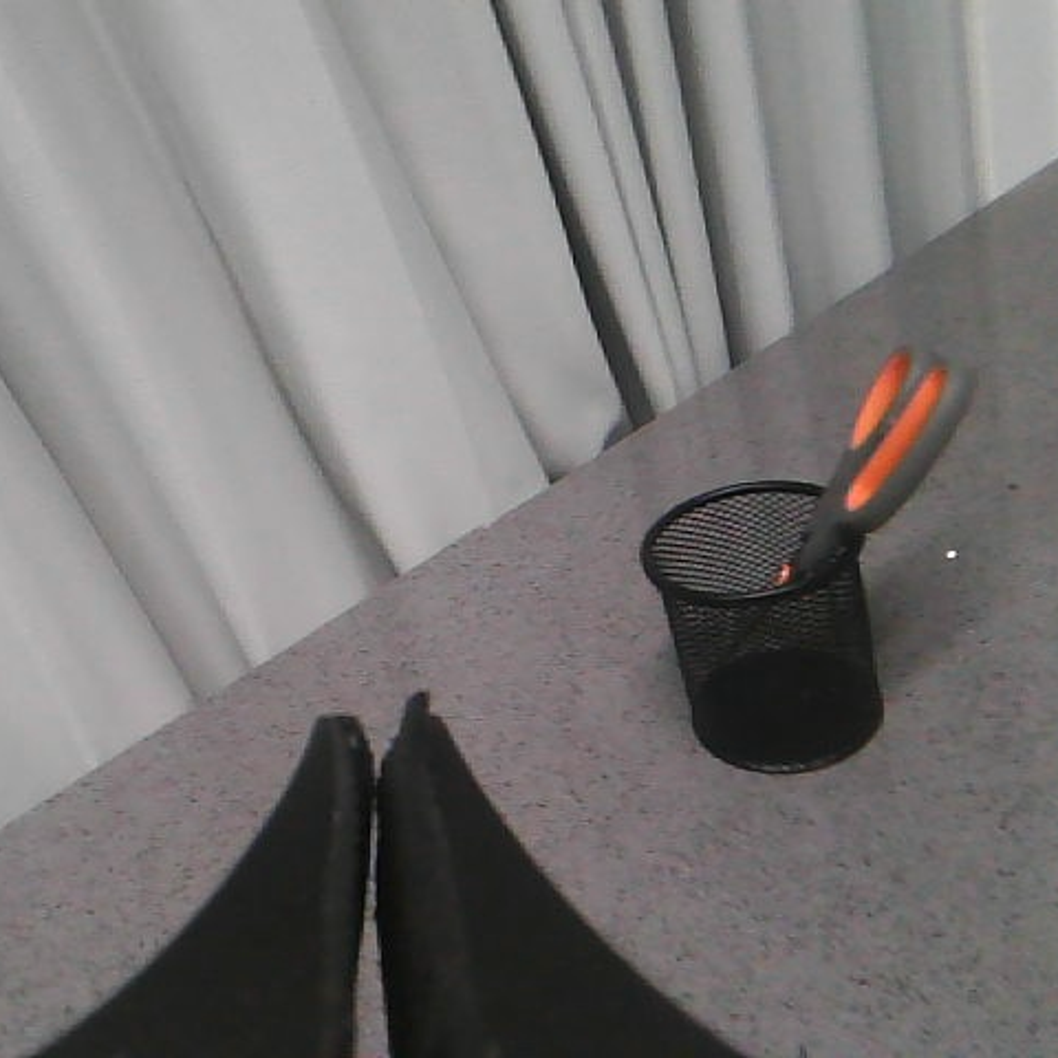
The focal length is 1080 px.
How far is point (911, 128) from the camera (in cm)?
88.8
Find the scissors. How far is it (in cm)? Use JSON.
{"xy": [918, 397], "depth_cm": 40.1}
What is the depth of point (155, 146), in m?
0.58
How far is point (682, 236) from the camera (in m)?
0.79
